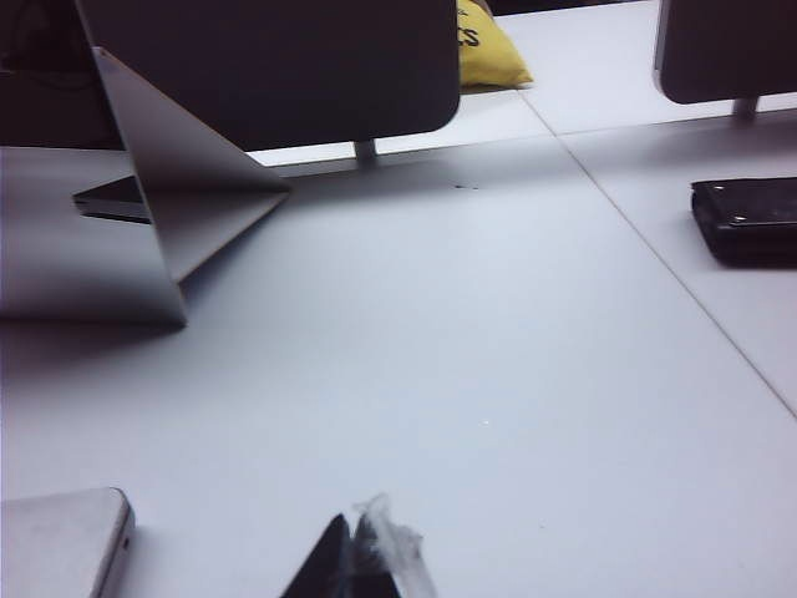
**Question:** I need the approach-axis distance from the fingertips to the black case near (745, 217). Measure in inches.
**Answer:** Approximately 11.7 inches.

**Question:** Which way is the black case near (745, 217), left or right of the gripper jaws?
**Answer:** My answer: right.

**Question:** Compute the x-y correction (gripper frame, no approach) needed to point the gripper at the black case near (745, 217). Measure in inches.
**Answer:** Move 9.1 inches right and 2.9 inches down.

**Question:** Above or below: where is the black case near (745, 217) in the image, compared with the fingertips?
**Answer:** The black case near (745, 217) appears above the fingertips in the image.

